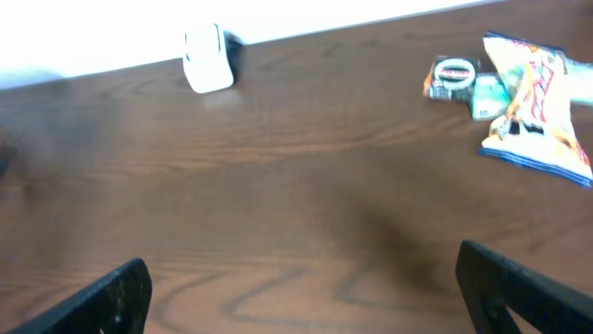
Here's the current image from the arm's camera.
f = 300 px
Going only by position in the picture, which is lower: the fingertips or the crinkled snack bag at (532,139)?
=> the fingertips
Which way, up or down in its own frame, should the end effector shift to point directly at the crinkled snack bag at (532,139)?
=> down
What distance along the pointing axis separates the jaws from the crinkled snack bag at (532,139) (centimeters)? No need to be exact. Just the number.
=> 28
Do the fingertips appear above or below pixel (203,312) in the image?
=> above
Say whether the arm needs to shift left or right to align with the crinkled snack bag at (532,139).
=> right
